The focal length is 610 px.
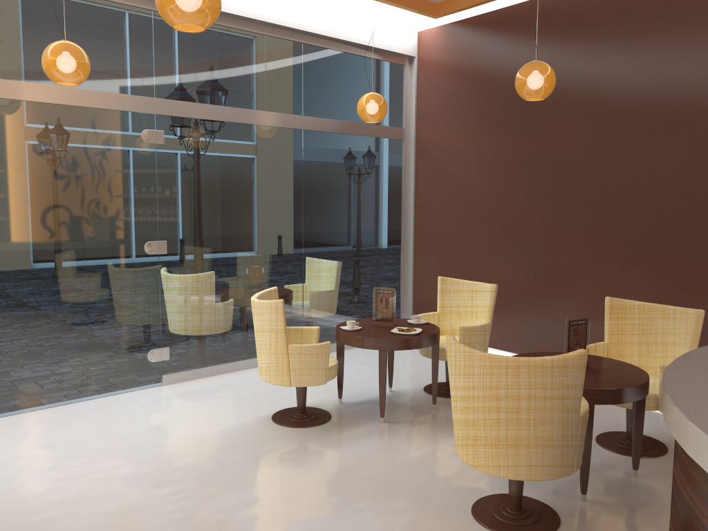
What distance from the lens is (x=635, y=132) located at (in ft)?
17.9

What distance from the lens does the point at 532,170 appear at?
6369mm

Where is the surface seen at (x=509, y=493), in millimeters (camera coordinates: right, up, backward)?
(858, -1259, -3388)

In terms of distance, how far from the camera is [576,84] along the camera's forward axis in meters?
5.91

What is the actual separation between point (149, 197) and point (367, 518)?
3.52 meters

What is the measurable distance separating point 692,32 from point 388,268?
399 centimetres

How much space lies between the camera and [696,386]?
2.10 meters

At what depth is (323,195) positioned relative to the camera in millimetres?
6826

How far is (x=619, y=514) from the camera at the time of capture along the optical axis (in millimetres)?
3423

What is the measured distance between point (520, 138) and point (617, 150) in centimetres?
111

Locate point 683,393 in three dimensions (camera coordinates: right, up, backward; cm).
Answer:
(109, -42, -202)

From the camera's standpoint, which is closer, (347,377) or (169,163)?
(169,163)

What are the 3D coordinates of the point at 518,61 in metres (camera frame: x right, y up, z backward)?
(1.73, 2.13, -6.42)

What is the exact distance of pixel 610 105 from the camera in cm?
565

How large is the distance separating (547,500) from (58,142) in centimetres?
449

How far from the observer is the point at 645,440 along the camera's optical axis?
4.44 meters

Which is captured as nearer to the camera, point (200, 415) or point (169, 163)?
point (200, 415)

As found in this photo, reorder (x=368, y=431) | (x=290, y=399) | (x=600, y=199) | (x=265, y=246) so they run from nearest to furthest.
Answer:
(x=368, y=431), (x=290, y=399), (x=600, y=199), (x=265, y=246)

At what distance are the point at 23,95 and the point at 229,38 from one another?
1.98 meters

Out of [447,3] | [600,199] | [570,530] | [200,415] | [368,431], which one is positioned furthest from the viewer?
[447,3]

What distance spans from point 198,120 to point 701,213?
14.7ft

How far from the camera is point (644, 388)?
3.59 meters

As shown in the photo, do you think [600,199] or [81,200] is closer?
[81,200]
